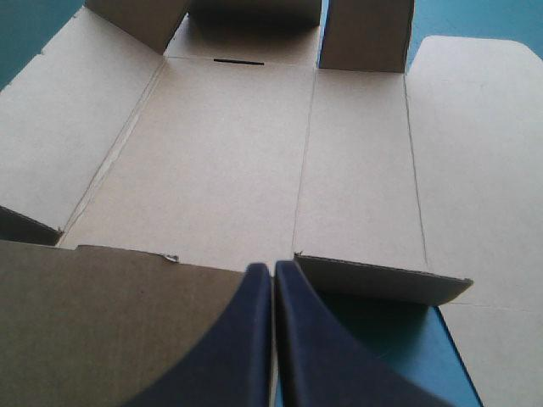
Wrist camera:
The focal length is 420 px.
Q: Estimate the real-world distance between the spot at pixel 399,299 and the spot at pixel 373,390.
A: Roughly 249 mm.
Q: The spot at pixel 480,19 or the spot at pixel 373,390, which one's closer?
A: The spot at pixel 373,390.
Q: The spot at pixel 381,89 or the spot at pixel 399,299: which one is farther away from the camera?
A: The spot at pixel 381,89.
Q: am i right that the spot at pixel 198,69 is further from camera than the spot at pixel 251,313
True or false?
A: True.
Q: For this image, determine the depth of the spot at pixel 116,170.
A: Roughly 372 mm.
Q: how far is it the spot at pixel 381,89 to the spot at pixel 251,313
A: Roughly 412 mm.
